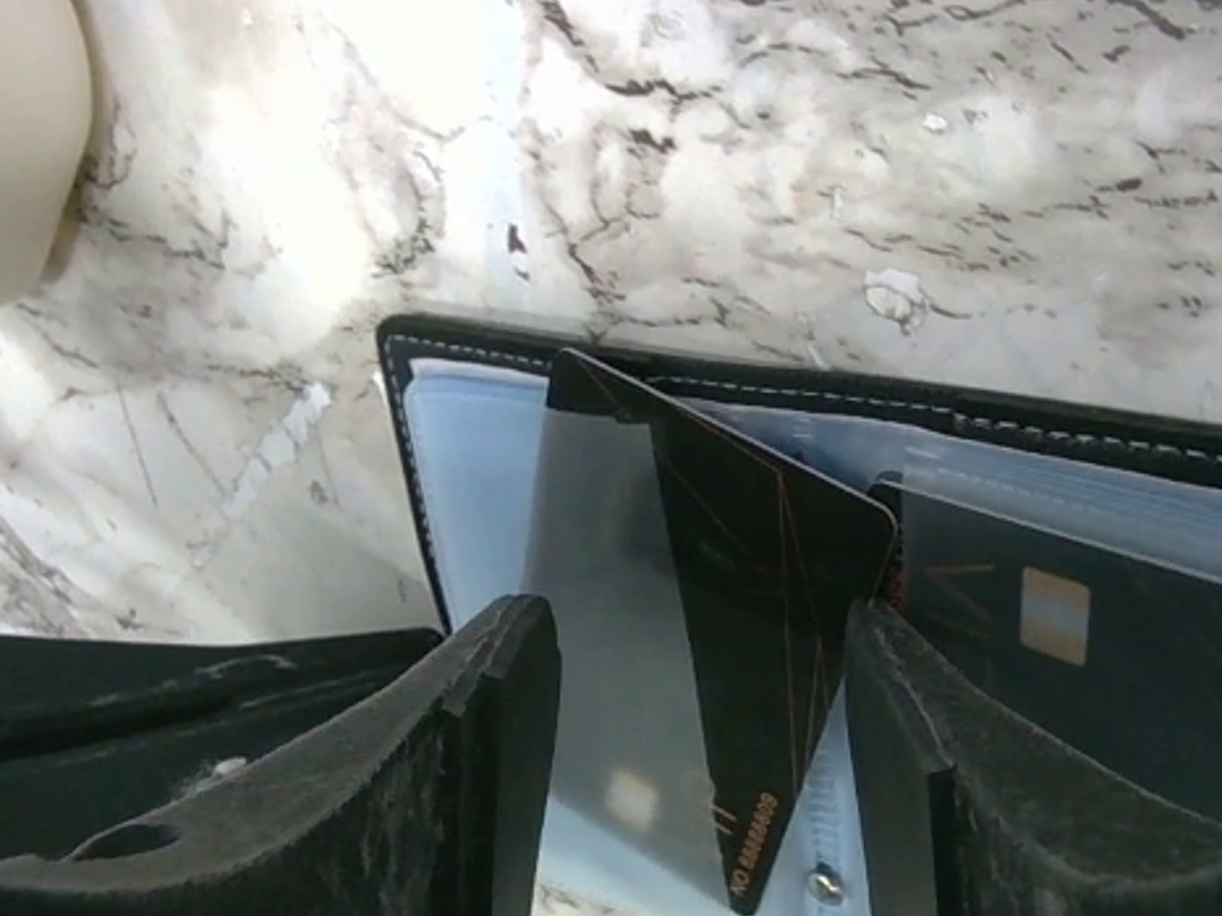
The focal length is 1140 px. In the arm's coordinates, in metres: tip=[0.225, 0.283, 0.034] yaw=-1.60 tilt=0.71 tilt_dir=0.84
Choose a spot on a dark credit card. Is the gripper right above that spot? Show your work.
Dark credit card: at (1126, 650)
Spot straight below the gripper: (750, 582)
Offset right in the image ≈ 0.051 m
Offset up in the image ≈ 0.005 m, ignoring height (the point only appears below the landing spot because of the viewpoint)
Image right, in the arm's axes = (cos(yaw), sin(yaw)) = (cos(-1.60), sin(-1.60)) = (-0.029, -1.000)
Image up, in the arm's axes = (-sin(yaw), cos(yaw)) = (1.000, -0.029)
Move = offset right * image right + offset up * image up = 0.051 * (-0.029, -1.000) + 0.005 * (1.000, -0.029) = (0.004, -0.051) m
Target = tip + move = (0.225, 0.283) + (0.004, -0.051) = (0.229, 0.232) m
Length of the move = sqrt(0.004^2 + (-0.051)^2) = 0.051 m
Lined up (within 0.02 m)? 0.051 >= 0.02, so no
